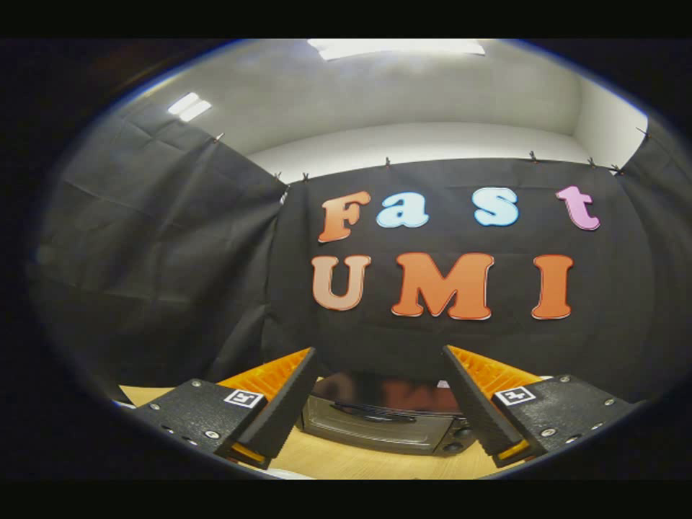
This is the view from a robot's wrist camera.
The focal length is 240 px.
Give the 3D distance separating the curved dark handle at pixel (373, 415) and point (538, 203). [centimeters] A rough figure will do.
101
What's the camera's distance to the curved dark handle at pixel (373, 415)? [centimeters] A rough figure will do.
31
Calculate the distance from the small square black-and-white marker at pixel (243, 398) to point (424, 362). [centimeters] A rough figure will do.
89
distance from camera to the small square black-and-white marker at pixel (243, 398)? [centimeters] A rough figure will do.
7
Let me know the depth of point (236, 286). [centimeters] A rough figure will do.
111
